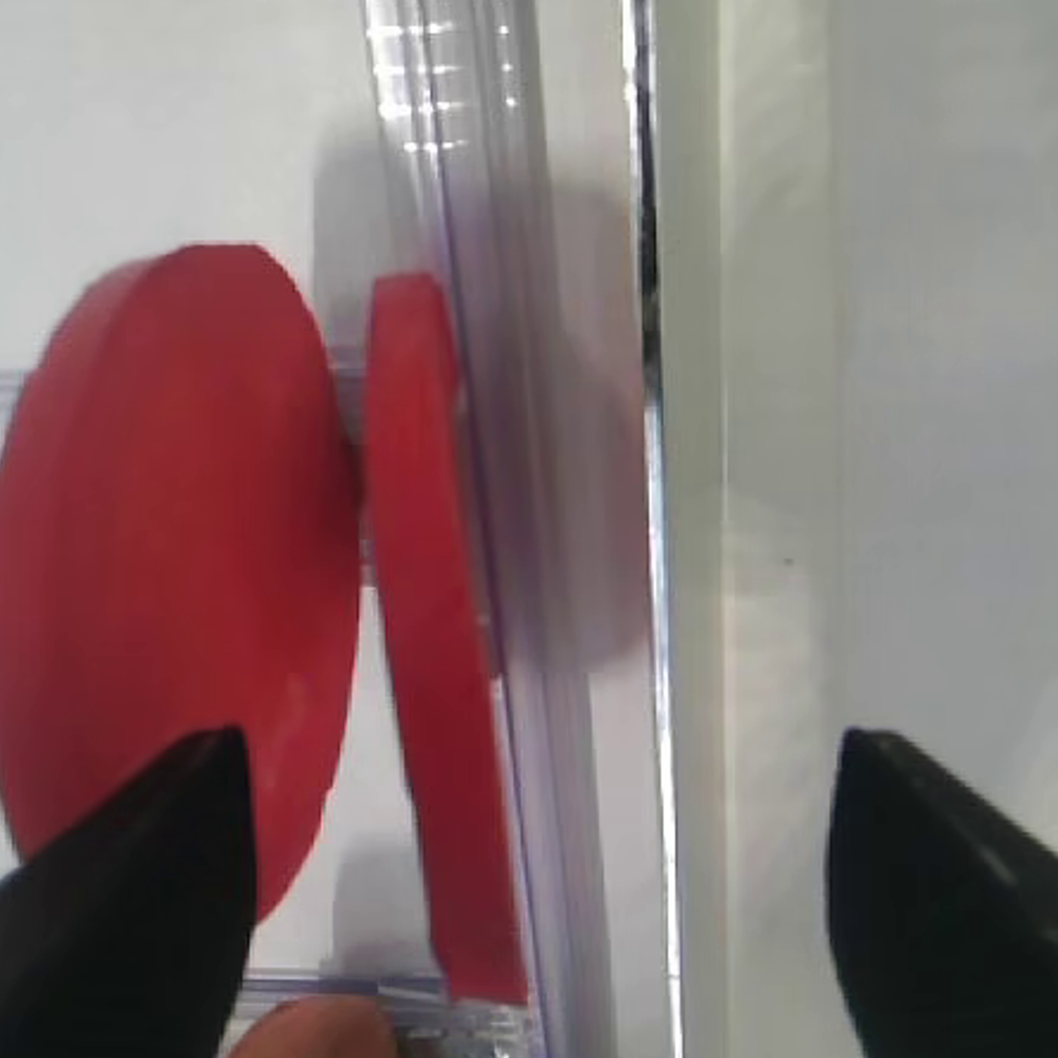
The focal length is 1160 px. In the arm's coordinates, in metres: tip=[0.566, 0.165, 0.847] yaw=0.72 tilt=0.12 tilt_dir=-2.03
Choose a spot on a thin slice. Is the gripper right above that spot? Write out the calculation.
Thin slice: at (433, 700)
Where the gripper would land: (540, 774)
Error right in the picture ≈ -0.009 m
Error up in the picture ≈ 0.016 m
Picture right, in the arm's axes = (cos(yaw), sin(yaw)) = (cos(0.72), sin(0.72)) = (0.752, 0.659)
Picture up, in the arm's axes = (-sin(yaw), cos(yaw)) = (-0.659, 0.752)
Move = error right × picture right + error up × picture up = -0.009 × (0.752, 0.659) + 0.016 × (-0.659, 0.752) = (-0.017, 0.006) m
Target = tip + move = (0.566, 0.165) + (-0.017, 0.006) = (0.549, 0.171) m
Length of the move = √((-0.017)² + 0.006²) = 0.018 m
Lined up (within 0.02 m)? 0.018 < 0.02, so yes
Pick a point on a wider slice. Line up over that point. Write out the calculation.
Wider slice: at (160, 583)
Where the gripper would land: (540, 774)
Error right in the picture ≈ -0.036 m
Error up in the picture ≈ 0.022 m
Picture right, in the arm's axes = (cos(yaw), sin(yaw)) = (cos(0.72), sin(0.72)) = (0.752, 0.659)
Picture up, in the arm's axes = (-sin(yaw), cos(yaw)) = (-0.659, 0.752)
Move = error right × picture right + error up × picture up = -0.036 × (0.752, 0.659) + 0.022 × (-0.659, 0.752) = (-0.042, -0.007) m
Target = tip + move = (0.566, 0.165) + (-0.042, -0.007) = (0.524, 0.158) m
Length of the move = √((-0.042)² + (-0.007)²) = 0.043 m
Already lined up (within 0.02 m)? 0.043 ≥ 0.02, so no
